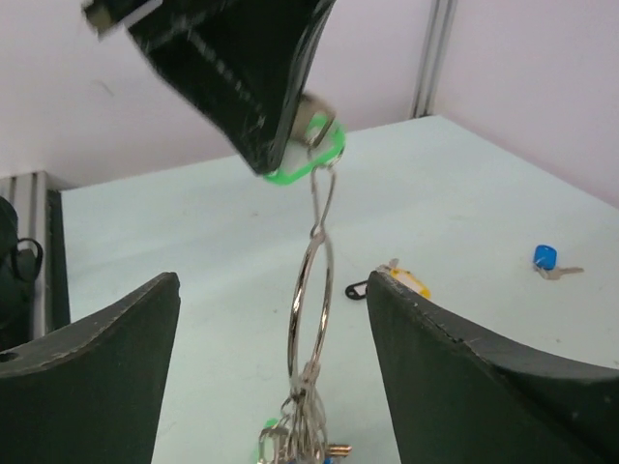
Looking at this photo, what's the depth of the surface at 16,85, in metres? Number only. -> 0.543
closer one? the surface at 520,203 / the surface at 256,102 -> surface at 256,102
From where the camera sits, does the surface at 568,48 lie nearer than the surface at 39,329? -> no
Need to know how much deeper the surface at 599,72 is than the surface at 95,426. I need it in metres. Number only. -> 0.520
